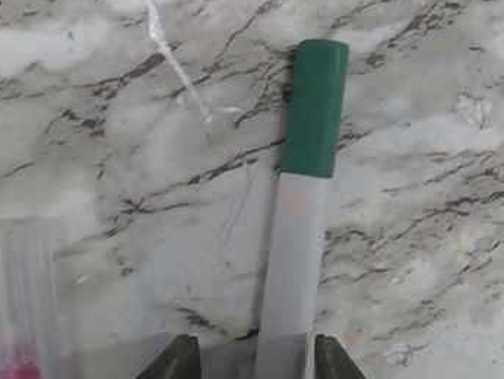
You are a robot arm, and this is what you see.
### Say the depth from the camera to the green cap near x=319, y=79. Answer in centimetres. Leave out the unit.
14.3

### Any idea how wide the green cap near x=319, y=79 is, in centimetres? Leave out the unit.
1.2

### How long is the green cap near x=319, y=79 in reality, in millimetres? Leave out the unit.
30

